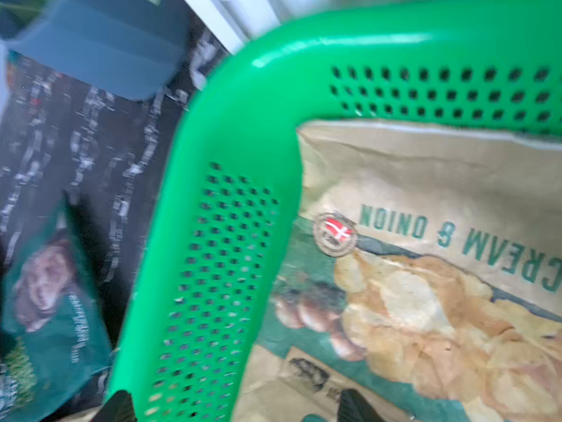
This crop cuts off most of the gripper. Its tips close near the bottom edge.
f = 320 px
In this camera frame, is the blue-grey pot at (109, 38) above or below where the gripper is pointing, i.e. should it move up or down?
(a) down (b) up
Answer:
b
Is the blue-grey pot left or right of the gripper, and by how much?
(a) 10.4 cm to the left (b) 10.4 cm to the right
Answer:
a
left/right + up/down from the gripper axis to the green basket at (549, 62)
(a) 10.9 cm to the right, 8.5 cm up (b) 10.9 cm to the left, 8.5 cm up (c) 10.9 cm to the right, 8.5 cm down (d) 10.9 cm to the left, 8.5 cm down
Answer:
a
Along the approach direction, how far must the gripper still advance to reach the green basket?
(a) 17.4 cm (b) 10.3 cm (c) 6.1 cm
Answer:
c
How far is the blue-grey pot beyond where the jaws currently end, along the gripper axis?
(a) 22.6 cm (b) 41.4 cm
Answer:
a
